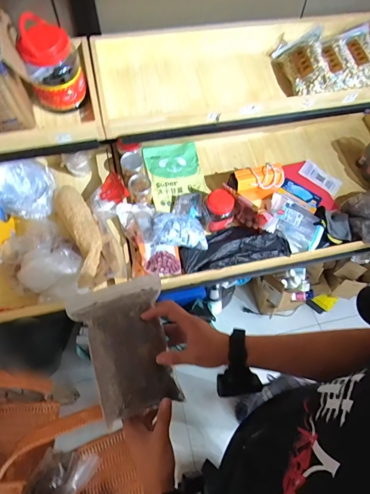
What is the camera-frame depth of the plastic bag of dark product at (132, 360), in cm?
50.7
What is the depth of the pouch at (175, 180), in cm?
133.3
